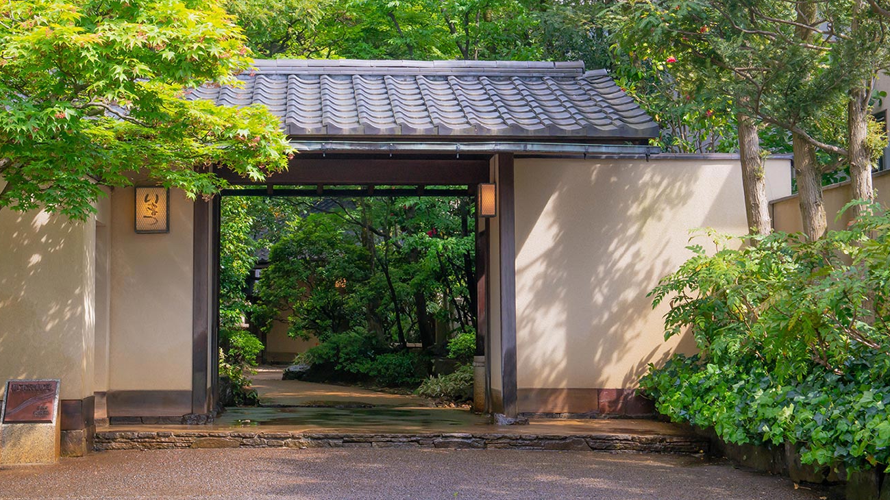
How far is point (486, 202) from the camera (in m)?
9.492
